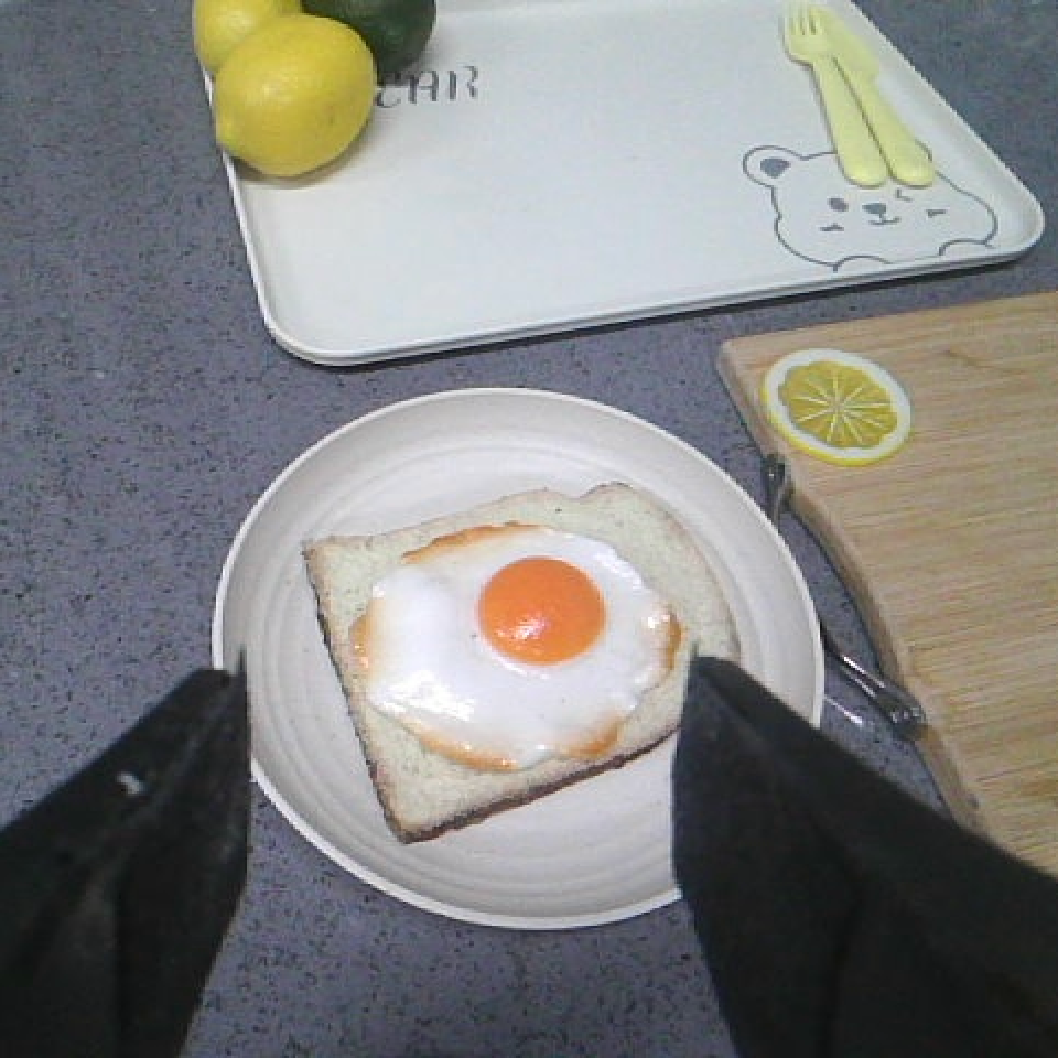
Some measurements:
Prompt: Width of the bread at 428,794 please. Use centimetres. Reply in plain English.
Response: The bread at 428,794 measures 13.2 centimetres across.

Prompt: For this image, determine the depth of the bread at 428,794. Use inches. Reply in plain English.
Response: The bread at 428,794 lies at roughly 12.8 inches from the camera.

